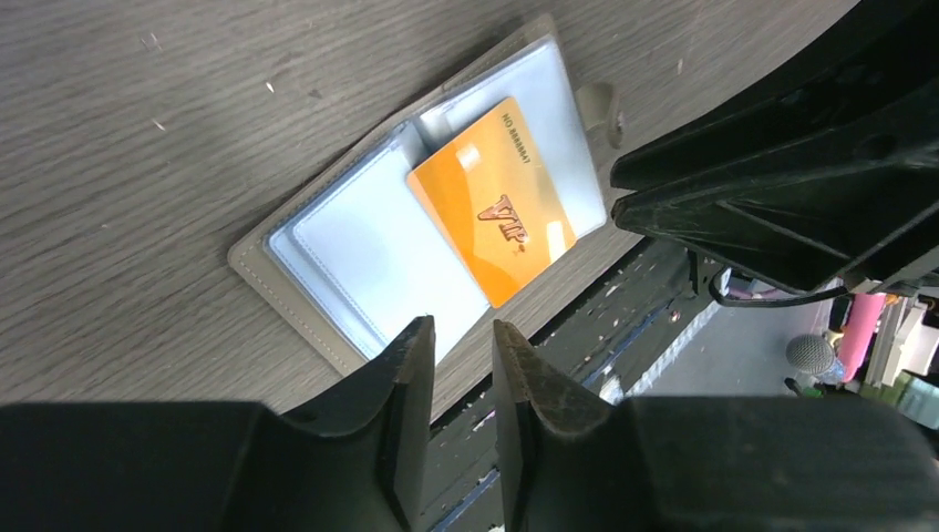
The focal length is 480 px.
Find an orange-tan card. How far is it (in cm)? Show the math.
Pixel: (481, 185)
Opposite edges: (448, 241), (546, 172)
Span in the image = √((546 − 448)² + (241 − 172)²) = 120 px
True span ≈ 5.3 cm
Distance = focal length × true span ÷ span in the image = 480 × 5.3 ÷ 120 = 21.2 cm
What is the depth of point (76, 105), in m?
0.126
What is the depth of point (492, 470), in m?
0.289
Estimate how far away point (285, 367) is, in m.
0.184
